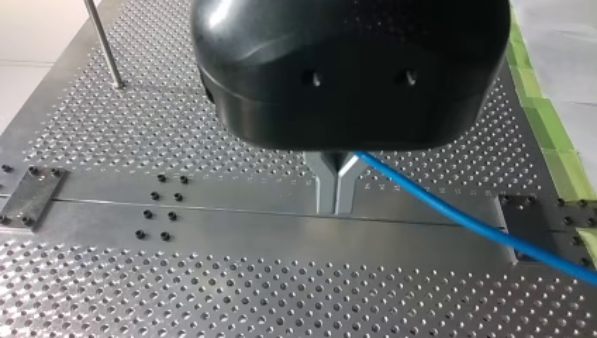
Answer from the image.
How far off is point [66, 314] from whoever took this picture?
About 45.1 centimetres
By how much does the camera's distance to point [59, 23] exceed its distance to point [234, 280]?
About 119.1 centimetres
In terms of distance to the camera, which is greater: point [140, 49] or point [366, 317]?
Point [140, 49]
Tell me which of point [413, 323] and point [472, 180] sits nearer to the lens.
Point [413, 323]
